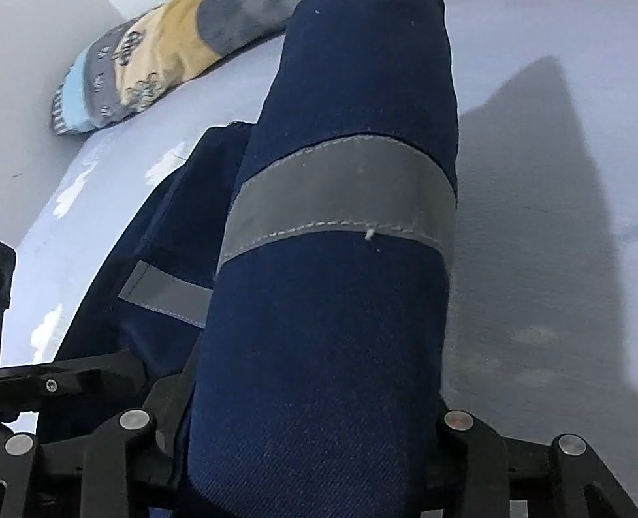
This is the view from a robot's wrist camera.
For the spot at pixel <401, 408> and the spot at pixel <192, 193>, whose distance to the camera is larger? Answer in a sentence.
My answer is the spot at pixel <192, 193>.
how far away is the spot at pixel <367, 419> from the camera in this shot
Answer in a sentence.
It's roughly 2.8 inches from the lens.
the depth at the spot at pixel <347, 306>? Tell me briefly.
Looks like 3.2 inches.
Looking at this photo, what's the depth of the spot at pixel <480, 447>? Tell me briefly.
Somewhere near 2.9 inches.
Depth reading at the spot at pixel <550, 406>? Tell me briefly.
Around 5.9 inches.
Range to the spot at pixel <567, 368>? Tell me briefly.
Close to 6.1 inches.
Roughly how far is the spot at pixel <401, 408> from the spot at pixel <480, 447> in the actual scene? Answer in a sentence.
That's roughly 0.8 inches.
